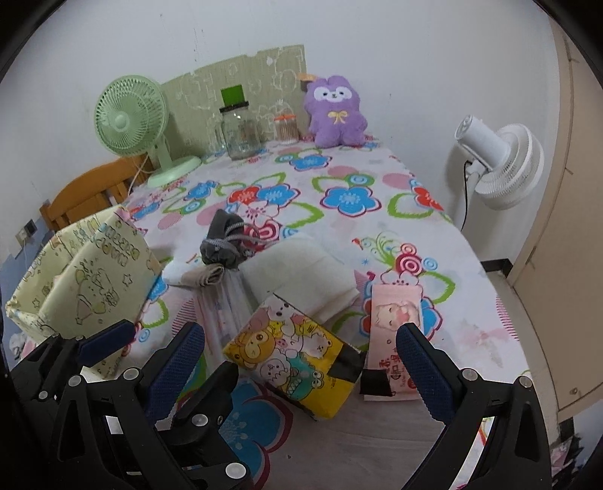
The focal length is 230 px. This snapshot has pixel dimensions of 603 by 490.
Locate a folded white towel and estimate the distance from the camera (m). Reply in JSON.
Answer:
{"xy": [302, 275], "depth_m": 0.179}

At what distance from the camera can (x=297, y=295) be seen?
0.558 ft

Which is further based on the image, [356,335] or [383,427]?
[356,335]

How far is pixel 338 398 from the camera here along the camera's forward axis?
0.107 metres

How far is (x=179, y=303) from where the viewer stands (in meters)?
0.207

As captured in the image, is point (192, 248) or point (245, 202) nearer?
point (192, 248)

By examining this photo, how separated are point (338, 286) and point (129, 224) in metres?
0.215

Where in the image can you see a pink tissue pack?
[392,328]

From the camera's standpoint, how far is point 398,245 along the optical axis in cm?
22.2

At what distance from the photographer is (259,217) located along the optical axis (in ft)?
0.958

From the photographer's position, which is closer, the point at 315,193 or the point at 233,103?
the point at 315,193

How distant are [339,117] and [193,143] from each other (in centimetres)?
45.2

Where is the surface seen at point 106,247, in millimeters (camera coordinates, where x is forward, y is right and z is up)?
(160, -179, 10)

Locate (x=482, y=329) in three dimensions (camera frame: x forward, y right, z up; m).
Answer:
(0.138, 0.147, -0.057)

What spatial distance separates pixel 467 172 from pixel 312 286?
615 mm

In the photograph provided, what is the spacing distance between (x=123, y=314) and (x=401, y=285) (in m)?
0.262

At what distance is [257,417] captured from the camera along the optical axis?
0.123 metres

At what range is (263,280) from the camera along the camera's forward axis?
0.188 metres

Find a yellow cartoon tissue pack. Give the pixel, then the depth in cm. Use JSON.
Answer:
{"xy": [290, 351], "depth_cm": 12.0}

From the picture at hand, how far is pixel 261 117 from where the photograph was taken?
566 millimetres
